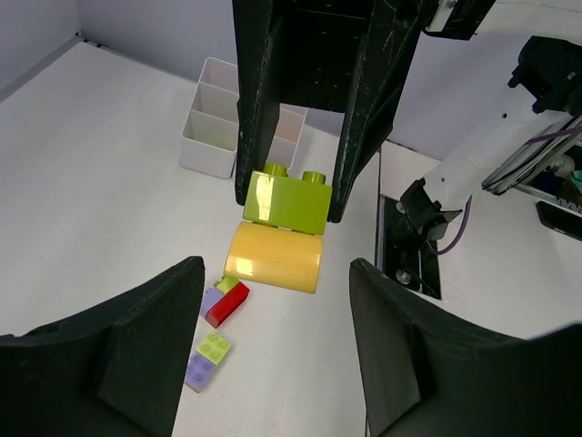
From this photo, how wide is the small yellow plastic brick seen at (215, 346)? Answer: About 1.2 inches.
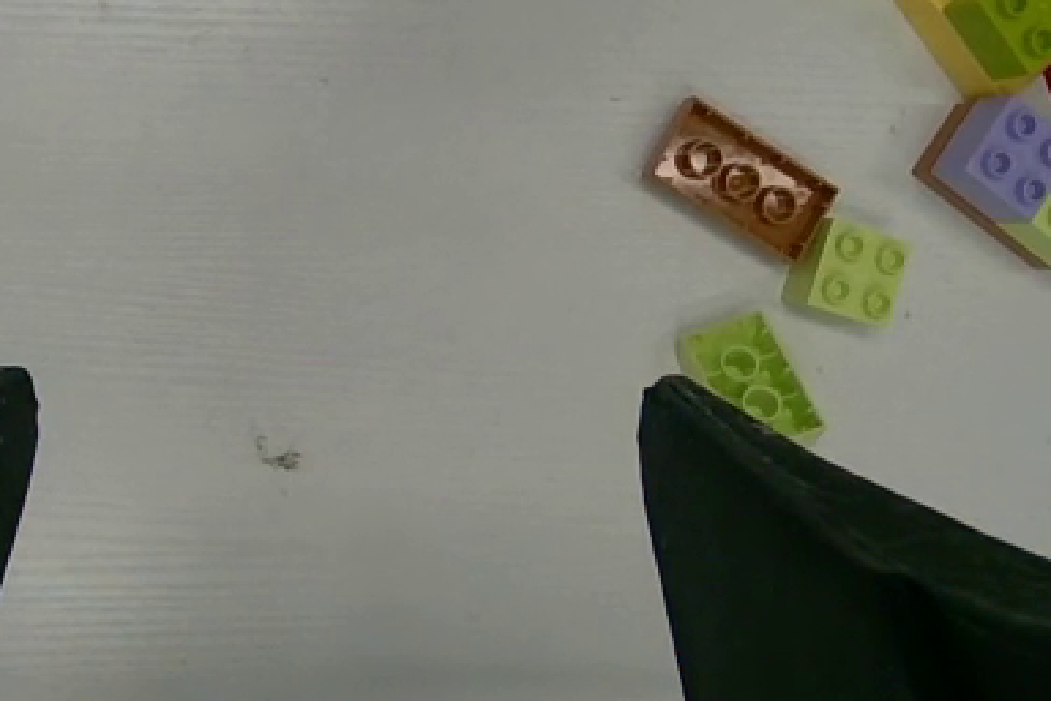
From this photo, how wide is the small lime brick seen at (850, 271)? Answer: About 1.4 inches.
